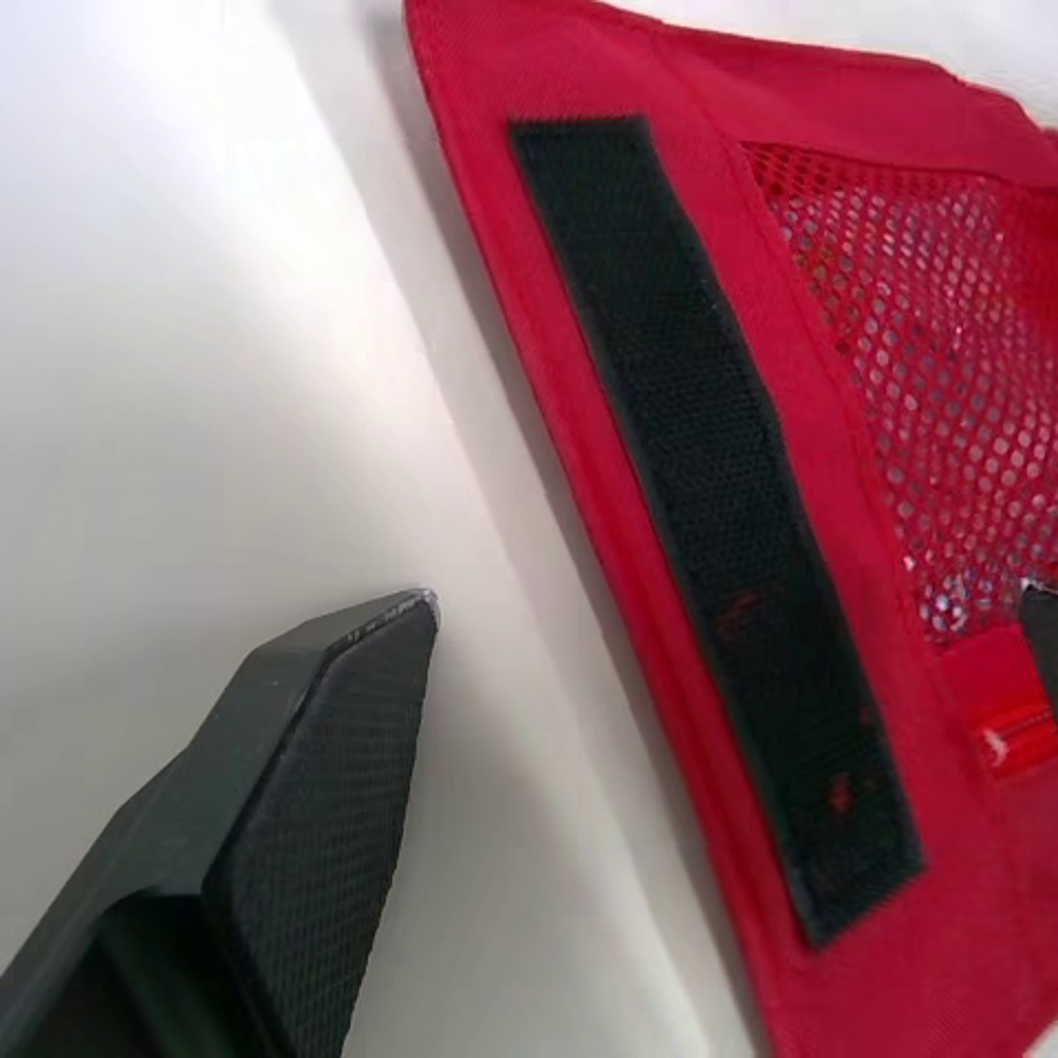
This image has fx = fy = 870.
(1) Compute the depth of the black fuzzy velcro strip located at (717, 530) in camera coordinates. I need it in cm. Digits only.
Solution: 11.0
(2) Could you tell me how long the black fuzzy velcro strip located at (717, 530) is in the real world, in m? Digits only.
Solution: 0.109
